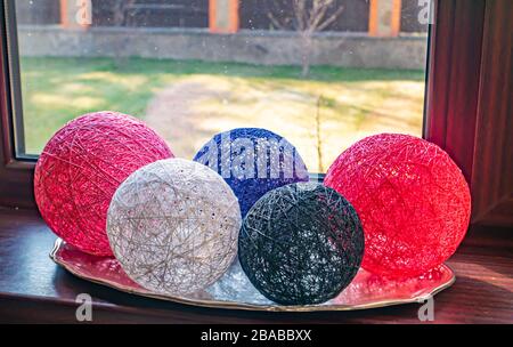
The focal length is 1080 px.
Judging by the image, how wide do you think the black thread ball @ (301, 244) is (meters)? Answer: 0.112m
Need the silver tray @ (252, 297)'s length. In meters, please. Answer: 0.381m
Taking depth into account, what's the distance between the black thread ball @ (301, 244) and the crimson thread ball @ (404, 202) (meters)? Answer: 0.118m
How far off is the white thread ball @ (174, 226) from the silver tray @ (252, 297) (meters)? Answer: 0.110m
